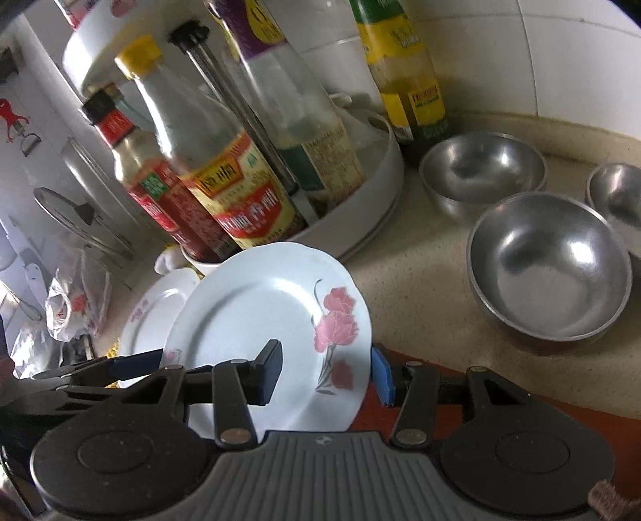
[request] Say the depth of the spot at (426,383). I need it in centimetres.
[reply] 7.9
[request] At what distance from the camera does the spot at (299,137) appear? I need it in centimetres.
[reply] 20.6
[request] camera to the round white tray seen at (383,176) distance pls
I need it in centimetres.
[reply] 26.0
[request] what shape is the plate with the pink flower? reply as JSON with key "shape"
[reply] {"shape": "round"}
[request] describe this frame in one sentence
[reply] A two-fingered black gripper is in front of a white plate with a pink flower design, with bottles on a white rack and metal bowls on a counter behind it.
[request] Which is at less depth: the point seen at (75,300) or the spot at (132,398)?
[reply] spot at (132,398)
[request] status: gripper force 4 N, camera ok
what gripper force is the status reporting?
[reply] 4 N
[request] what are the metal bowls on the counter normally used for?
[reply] They're used for holding or mixing food.
